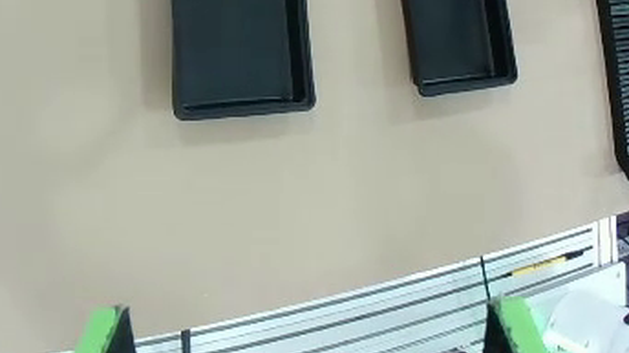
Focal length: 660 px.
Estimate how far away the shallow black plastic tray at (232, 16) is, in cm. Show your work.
Actual size ≈ 13.1 cm
Endpoints: (172, 19), (306, 13)
Size in the image = √((306 − 172)² + (19 − 13)²) = 134 px
Depth = focal length × actual size ÷ size in the image = 660 × 13.1 ÷ 134 = 64.5 cm
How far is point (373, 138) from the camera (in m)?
0.698
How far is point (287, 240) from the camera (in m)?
0.660
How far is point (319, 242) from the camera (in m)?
0.672
